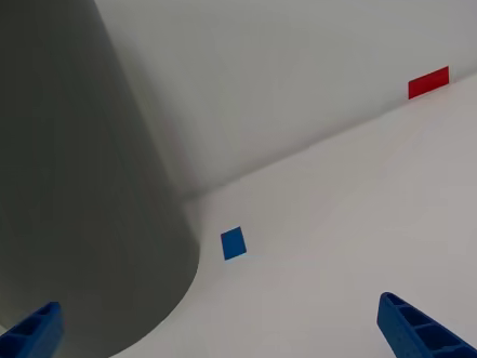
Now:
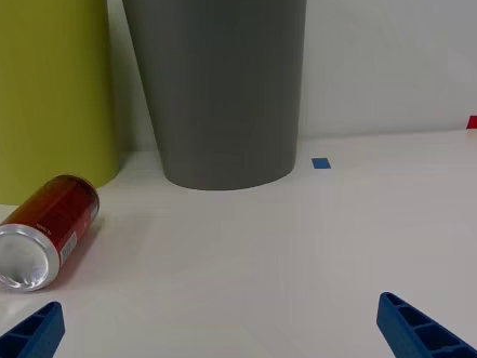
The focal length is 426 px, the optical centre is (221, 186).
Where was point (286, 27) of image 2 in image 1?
[78, 118]
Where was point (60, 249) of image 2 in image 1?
out of view
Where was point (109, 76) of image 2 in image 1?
out of view
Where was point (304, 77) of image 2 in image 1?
[177, 118]
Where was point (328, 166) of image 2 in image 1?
[242, 246]
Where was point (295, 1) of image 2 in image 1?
[76, 71]
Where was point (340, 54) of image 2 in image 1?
[210, 73]
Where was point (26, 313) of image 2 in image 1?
out of view
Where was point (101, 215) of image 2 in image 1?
out of view
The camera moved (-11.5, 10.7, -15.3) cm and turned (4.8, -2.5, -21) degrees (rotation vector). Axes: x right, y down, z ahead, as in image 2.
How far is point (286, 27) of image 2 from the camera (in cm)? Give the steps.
Same point in image 1: (78, 118)
Lens distortion: small
Without the rotation = (78, 118) rotated by (-4.8, 2.5, 21) degrees = (126, 112)
Disparity in x = 126 - 286 = -160 px
Pixels from centre = 126 - 221 = -95 px
Depth = (focal length · move right - pixels from centre · move ahead) / disparity = (426 · (-11.5) - (-95) · (-15.3)) / (-160) = (-4899 - 1453.5) / (-160) = -6352.5 / (-160) = 39.7 cm
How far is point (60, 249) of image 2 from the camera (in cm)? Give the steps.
Same point in image 1: out of view, so can't triangulate
Depth ≈ 28.9 cm
